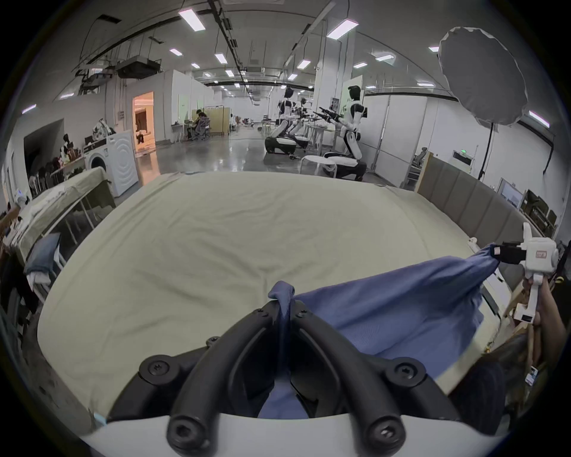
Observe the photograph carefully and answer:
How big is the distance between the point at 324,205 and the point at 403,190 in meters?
0.902

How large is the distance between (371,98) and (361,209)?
3.971 meters

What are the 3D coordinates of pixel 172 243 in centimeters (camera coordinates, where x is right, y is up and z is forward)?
(-31.9, -4.0, 40.5)

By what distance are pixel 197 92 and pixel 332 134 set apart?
6.130 metres

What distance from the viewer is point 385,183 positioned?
9.319 ft

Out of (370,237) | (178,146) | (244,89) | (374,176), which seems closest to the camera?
(370,237)

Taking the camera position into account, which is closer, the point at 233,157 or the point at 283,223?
the point at 283,223

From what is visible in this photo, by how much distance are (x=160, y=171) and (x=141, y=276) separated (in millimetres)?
3134

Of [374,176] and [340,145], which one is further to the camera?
[340,145]

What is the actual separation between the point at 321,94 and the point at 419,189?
544.4 cm

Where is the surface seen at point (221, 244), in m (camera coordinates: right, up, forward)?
(-0.173, -0.041, 0.431)

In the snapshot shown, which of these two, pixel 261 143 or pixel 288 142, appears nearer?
pixel 288 142

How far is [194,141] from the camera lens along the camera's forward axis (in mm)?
5168

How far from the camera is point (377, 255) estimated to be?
463 millimetres

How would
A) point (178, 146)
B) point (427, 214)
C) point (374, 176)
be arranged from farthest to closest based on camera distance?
1. point (178, 146)
2. point (374, 176)
3. point (427, 214)

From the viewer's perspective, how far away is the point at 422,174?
1.051 m

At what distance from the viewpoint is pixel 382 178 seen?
9.859 ft

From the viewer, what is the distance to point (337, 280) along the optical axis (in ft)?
1.237

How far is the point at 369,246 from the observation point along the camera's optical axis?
496mm

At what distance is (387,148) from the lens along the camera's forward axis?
2695mm

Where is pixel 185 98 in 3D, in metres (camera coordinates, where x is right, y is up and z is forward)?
(-4.186, 5.483, 4.838)

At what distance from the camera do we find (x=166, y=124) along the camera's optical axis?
15.081ft

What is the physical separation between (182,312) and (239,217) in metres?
0.351
